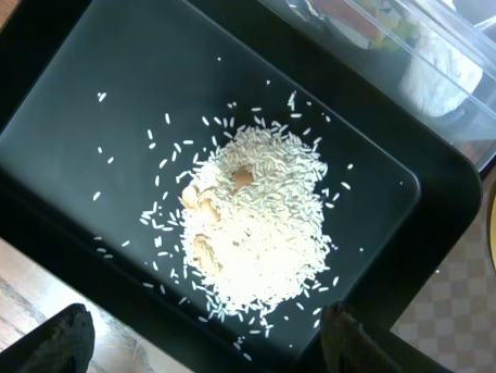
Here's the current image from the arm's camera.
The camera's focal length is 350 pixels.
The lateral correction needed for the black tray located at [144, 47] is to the left.
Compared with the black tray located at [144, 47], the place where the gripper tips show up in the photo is lower.
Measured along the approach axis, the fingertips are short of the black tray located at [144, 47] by 17 centimetres.
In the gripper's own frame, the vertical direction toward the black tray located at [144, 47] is up.
